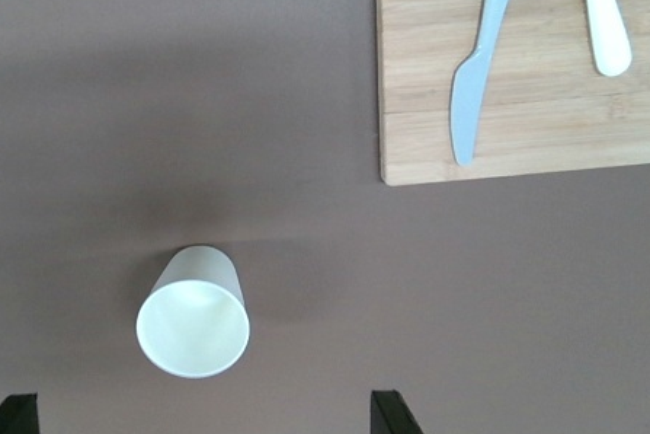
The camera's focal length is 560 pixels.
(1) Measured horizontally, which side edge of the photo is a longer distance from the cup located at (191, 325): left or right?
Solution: right
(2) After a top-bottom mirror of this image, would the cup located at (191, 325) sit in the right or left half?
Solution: left
